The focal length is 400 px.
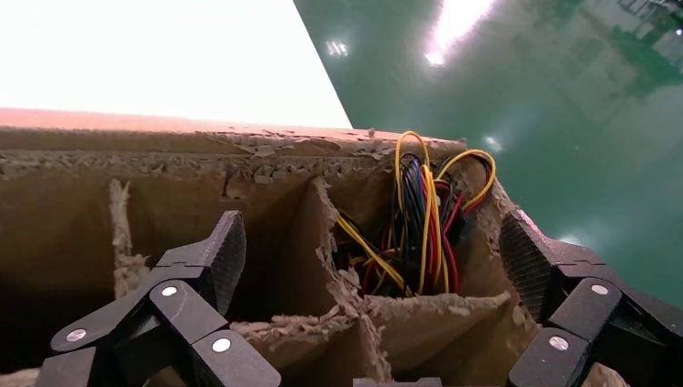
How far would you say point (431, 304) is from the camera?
195 millimetres

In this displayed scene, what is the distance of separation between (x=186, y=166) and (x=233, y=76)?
0.45m

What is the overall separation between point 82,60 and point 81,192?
435 mm

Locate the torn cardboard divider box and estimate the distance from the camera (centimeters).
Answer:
(137, 160), 17.5 centimeters

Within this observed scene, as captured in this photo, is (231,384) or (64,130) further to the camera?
(64,130)

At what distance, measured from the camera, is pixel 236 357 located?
3.08 inches

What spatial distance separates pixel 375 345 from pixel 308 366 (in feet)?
0.17

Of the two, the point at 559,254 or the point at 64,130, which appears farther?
the point at 64,130

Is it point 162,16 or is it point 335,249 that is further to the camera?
point 162,16

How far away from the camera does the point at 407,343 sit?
8.93 inches

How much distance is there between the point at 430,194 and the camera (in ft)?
0.66

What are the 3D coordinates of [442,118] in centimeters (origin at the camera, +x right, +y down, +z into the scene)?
(50.9, -37.7, 202.1)

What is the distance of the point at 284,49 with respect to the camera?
2.247 ft

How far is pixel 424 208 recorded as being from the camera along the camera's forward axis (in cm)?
20.4

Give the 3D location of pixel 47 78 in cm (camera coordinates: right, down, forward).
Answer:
(-35.3, -13.8, 48.0)

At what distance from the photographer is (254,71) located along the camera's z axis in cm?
62.1

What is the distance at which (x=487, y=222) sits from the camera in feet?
0.76

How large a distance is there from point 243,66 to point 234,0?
186 mm
